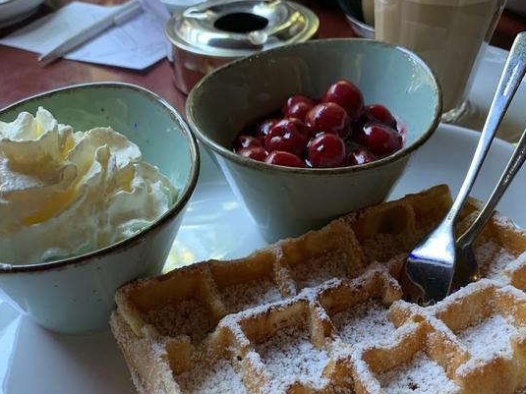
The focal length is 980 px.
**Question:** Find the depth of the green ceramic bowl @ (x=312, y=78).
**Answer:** 47.4 cm.

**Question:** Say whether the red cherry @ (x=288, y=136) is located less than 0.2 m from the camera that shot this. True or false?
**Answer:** false

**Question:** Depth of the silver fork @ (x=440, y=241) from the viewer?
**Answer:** 40.2 cm or so.

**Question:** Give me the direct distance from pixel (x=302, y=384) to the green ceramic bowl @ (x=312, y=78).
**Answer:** It's about 18.0 cm.

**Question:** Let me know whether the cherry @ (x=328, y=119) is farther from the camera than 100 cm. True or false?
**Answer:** false

